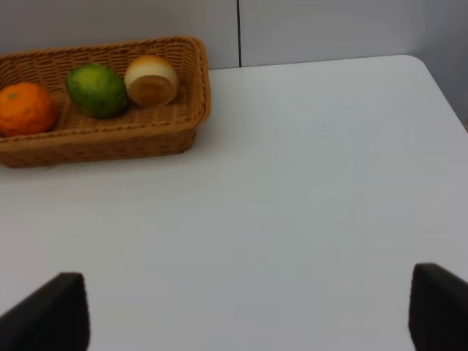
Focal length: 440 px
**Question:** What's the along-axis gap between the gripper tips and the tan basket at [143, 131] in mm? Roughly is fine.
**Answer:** 376

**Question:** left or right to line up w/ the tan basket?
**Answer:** left

